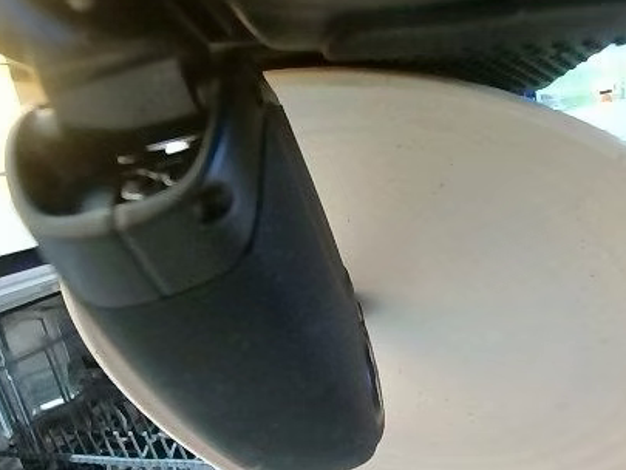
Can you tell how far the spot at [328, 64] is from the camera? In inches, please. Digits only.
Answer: 3.0
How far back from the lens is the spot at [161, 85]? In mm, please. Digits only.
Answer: 56
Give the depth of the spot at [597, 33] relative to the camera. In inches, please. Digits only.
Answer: 2.4
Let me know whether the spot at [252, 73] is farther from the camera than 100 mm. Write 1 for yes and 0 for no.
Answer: 0
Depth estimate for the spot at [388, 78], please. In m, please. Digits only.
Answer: 0.076
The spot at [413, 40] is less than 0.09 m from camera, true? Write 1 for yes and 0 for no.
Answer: 1
